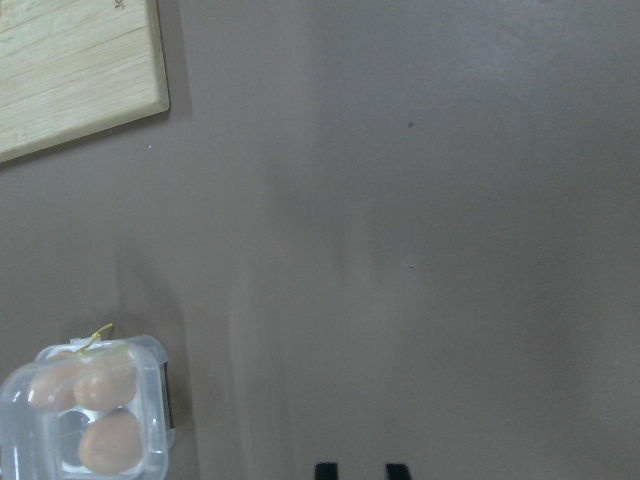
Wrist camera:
The distance between the camera and the spot at pixel (190,445) comes out to 14.1 inches.
The picture puts the spot at pixel (267,242) at a depth of 13.4 inches.
The spot at pixel (371,343) appears at a camera distance of 12.4 inches.
The range from the camera to the spot at pixel (309,432) is 12.9 inches.
The distance separating the spot at pixel (371,343) and the spot at pixel (400,122) is roughly 5.9 inches.
The segment joining the spot at pixel (211,387) and the spot at pixel (133,350) has a length of 2.5 inches.
